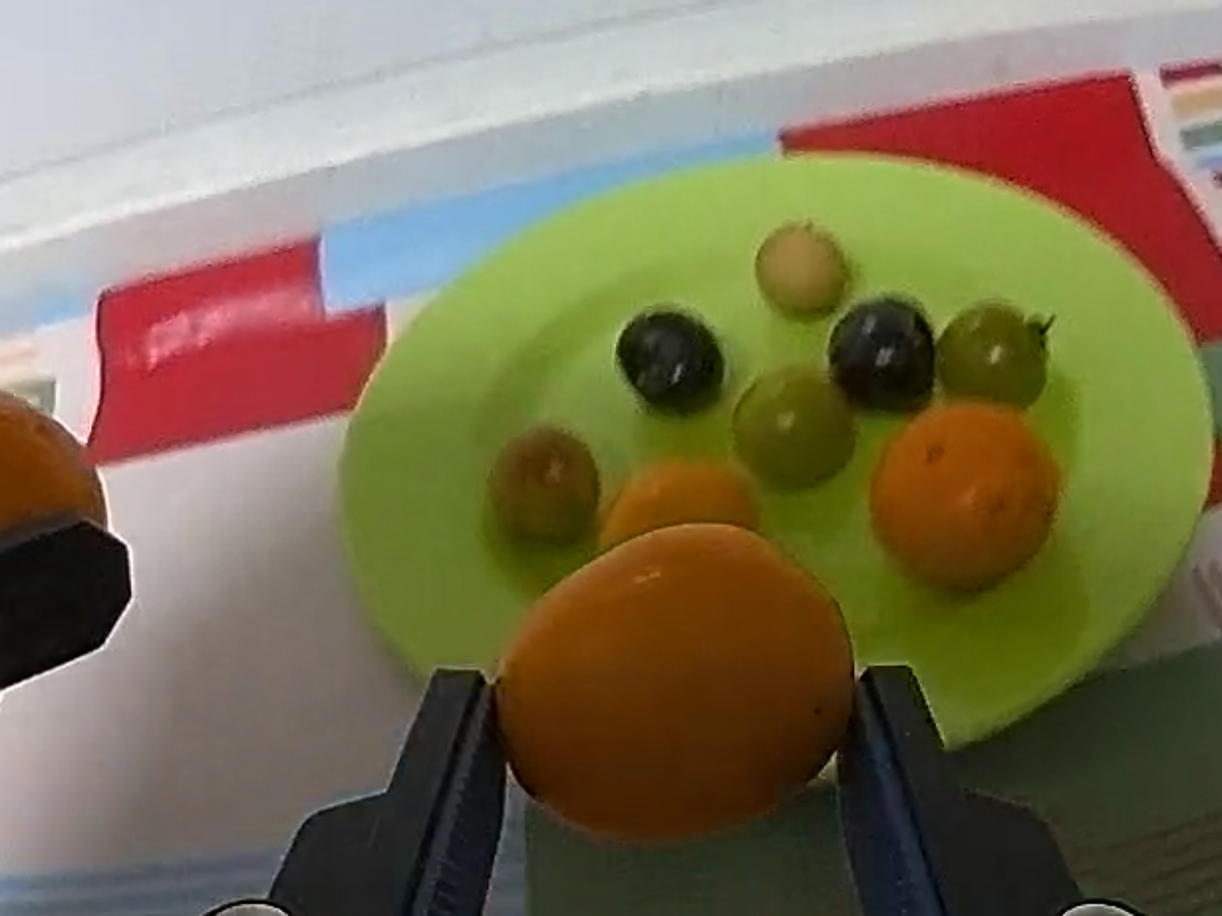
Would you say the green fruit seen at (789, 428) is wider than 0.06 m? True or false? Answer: false
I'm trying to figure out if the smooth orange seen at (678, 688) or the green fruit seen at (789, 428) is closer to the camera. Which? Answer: smooth orange
